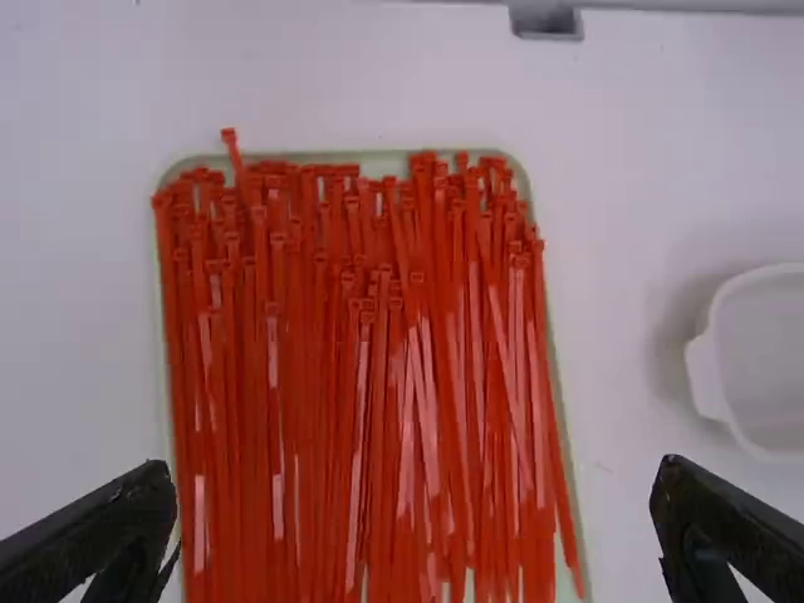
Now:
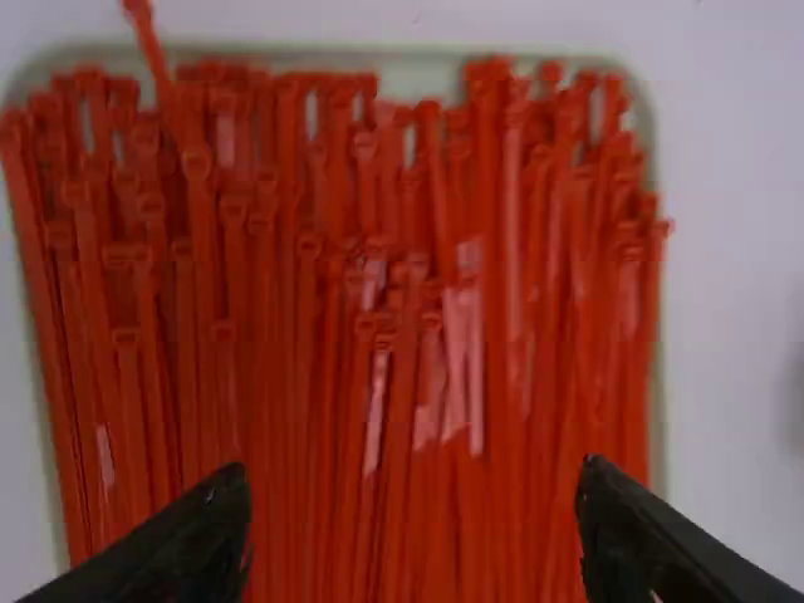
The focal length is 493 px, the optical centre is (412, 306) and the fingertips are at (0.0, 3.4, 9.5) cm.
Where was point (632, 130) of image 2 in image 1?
[516, 188]
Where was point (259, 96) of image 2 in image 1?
[292, 178]
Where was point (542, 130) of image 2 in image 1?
[458, 191]
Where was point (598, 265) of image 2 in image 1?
[500, 269]
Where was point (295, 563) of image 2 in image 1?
[314, 452]
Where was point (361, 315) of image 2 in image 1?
[352, 299]
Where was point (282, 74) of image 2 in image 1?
[304, 166]
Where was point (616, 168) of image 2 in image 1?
[505, 210]
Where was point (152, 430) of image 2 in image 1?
[228, 366]
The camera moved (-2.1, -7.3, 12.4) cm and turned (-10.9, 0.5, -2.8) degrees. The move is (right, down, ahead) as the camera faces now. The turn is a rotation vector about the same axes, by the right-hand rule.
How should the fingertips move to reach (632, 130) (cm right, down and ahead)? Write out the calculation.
In image 1: (516, 188)
Lens distortion: small
Corrected for the turn = (516, 188) rotated by (10.9, -0.5, 2.8) degrees = (527, 89)
Shift in x = 527 − 632 = -105 px
Pixels from centre = 527 − 412 = 115 px
Depth = (focal length × move right − pixels from centre × move ahead) ÷ shift = (493 × (-2.1) − 115 × 12.4) ÷ (-105) = (-1035.3 − 1426) ÷ (-105) = -2461.3 ÷ (-105) = 23.4 cm
Right of the camera ≈ 10.6 cm
Down from the camera ≈ -8.5 cm
Offset = (right, down, depth) − fingertips = (10.6, -8.5, 23.4) − (0.0, 3.4, 9.5) = (10.6, -11.9, 13.9) cm
Would closing now pinch that exact spot? no
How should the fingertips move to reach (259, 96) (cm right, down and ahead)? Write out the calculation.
In image 1: (292, 178)
Lens distortion: small
Corrected for the turn = (292, 178) rotated by (10.9, -0.5, 2.8) degrees = (288, 64)
Shift in y = 64 − 96 = -32 px
Pixels from centre = 64 − 306 = -242 px
Depth = (focal length × move down − pixels from centre × move ahead) ÷ shift = (493 × (-7.3) − (-242) × 12.4) ÷ (-32) = (-3598.9 − (-3000.8)) ÷ (-32) = -598.1 ÷ (-32) = 18.7 cm
Right of the camera = (x − centre x) × depth ÷ focal length = (259 − 412) × 18.7 ÷ 493 = -5.8 cm
Down from the camera = (y − centre y) × depth ÷ focal length = (96 − 306) × 18.7 ÷ 493 = -8.0 cm
Offset = (right, down, depth) − fingertips = (-5.8, -8.0, 18.7) − (0.0, 3.4, 9.5) = (-5.8, -11.4, 9.2) cm
Would closing now pinch that exact spot? no
